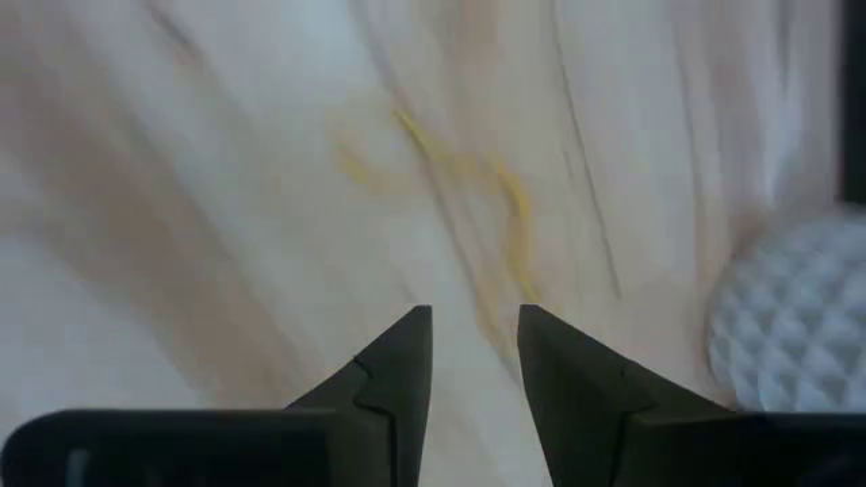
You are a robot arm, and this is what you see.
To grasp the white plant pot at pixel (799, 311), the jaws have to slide right.
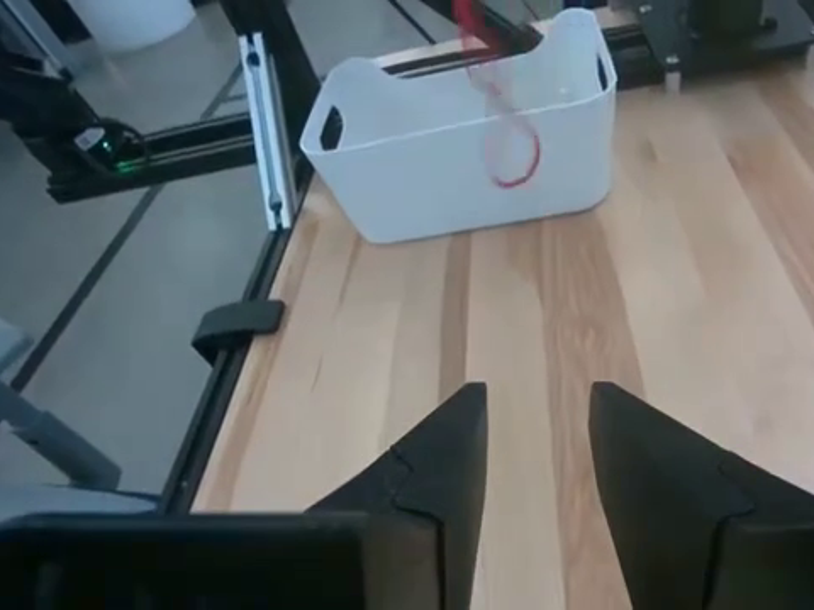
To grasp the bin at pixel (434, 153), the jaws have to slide left.
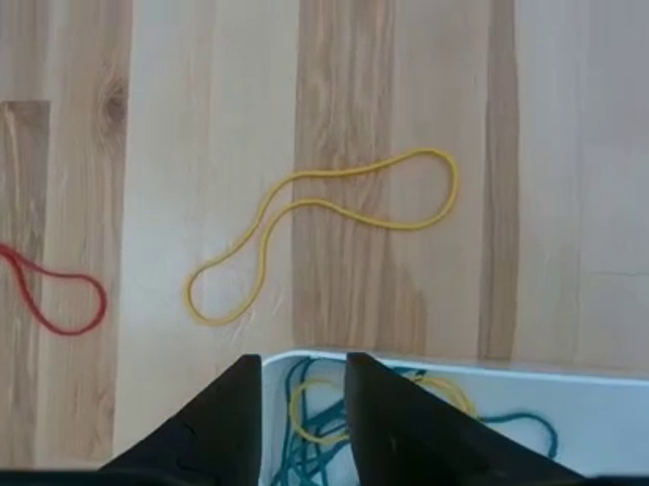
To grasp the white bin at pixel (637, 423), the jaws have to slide right.
